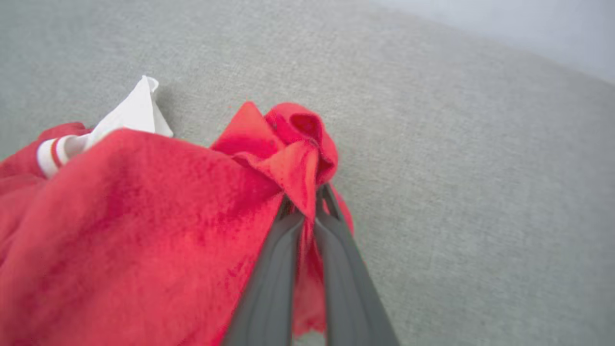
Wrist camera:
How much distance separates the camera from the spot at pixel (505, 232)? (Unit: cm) Close to 16.8 cm.
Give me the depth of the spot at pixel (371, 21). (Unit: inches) That's 9.6 in.
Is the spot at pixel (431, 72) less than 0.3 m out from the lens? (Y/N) Y
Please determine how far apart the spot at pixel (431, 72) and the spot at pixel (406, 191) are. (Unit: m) ~0.123 m
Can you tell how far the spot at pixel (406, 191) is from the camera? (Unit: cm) Roughly 17.5 cm.
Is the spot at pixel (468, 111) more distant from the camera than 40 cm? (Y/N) N
